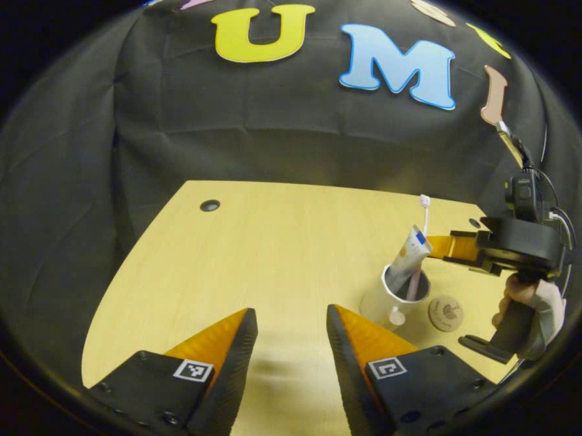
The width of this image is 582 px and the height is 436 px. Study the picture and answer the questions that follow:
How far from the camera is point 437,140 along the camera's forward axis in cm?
56.0

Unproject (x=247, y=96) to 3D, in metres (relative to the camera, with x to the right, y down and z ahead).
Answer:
(-0.142, -0.462, 0.568)

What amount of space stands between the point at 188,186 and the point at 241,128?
0.302 meters

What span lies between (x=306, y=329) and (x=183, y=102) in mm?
861

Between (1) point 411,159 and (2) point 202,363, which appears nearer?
(2) point 202,363

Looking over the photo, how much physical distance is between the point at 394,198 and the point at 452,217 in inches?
9.87

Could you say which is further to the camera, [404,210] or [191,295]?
[404,210]

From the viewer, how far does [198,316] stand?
291mm

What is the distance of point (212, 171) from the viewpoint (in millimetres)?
758

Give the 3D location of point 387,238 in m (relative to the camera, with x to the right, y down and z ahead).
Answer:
(0.247, 0.059, 0.491)

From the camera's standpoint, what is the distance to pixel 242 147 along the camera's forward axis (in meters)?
0.687

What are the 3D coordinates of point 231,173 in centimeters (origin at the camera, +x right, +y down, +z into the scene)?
(-22.8, -19.3, 75.5)

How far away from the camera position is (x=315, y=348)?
10.03 inches

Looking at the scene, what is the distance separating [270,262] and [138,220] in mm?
936

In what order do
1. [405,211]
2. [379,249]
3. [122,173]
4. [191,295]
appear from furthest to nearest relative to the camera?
[122,173], [405,211], [379,249], [191,295]

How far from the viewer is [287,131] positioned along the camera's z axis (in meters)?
0.638

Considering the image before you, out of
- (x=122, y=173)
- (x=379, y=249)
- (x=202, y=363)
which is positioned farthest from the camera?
(x=122, y=173)

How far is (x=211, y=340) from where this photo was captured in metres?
0.094

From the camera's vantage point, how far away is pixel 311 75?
505 millimetres

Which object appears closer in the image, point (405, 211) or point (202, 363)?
point (202, 363)

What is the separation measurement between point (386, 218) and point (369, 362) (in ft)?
1.837

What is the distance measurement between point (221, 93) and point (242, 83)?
3.29 inches

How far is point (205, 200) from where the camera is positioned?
60.3cm
